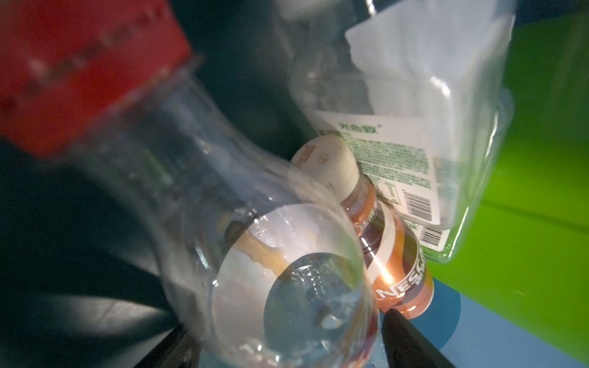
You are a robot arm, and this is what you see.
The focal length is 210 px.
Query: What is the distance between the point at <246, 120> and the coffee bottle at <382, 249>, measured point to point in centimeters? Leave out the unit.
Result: 9.0
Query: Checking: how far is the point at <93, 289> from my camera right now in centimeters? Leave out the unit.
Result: 6.7
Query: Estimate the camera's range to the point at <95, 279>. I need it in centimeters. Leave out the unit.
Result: 6.7
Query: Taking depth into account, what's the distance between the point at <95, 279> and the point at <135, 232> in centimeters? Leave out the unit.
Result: 1.8
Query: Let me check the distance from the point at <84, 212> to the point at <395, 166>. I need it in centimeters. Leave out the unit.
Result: 11.0
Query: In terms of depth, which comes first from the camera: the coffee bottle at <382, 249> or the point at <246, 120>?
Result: point at <246, 120>
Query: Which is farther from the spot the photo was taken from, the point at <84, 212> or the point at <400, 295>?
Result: point at <400, 295>
